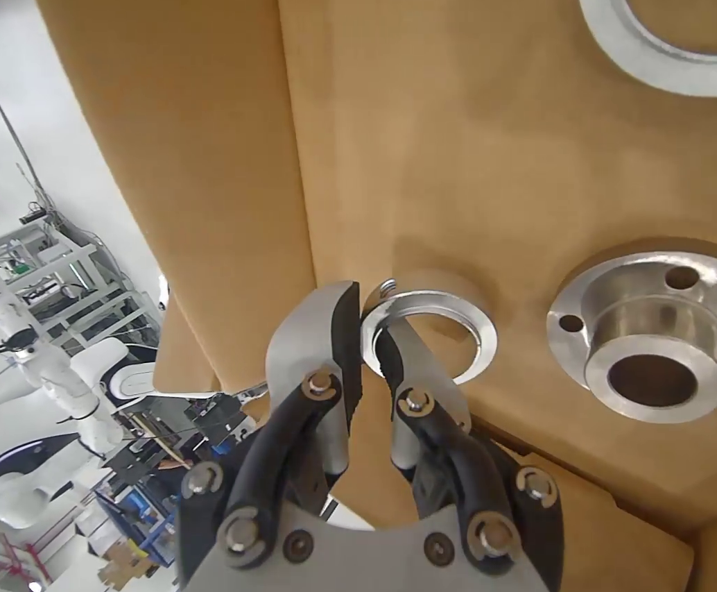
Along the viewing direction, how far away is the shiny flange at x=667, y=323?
about 8 centimetres
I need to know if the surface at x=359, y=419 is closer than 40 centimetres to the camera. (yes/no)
yes
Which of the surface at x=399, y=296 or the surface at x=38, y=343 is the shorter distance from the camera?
the surface at x=399, y=296
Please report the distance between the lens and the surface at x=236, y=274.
about 15 centimetres
